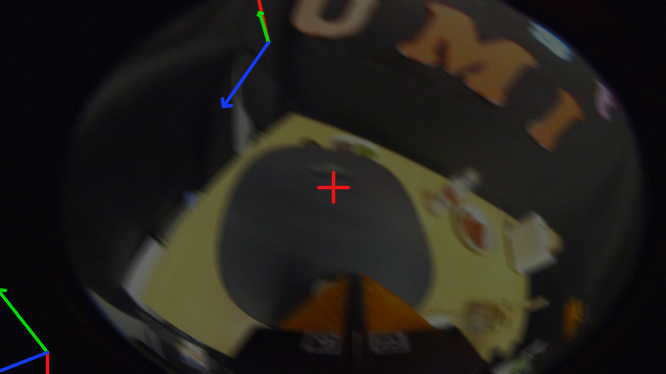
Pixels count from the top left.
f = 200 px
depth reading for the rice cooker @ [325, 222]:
196 mm
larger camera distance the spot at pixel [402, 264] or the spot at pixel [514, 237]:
the spot at pixel [514, 237]
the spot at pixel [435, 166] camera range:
655 mm
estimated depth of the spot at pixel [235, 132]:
1009 mm
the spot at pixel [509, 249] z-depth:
497 mm
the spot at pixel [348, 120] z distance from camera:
681 mm
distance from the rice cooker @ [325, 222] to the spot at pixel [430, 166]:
617 mm
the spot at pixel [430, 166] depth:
669 mm
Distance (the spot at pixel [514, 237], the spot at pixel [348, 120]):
846 mm
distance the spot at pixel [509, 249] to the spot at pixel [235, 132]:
1510 mm
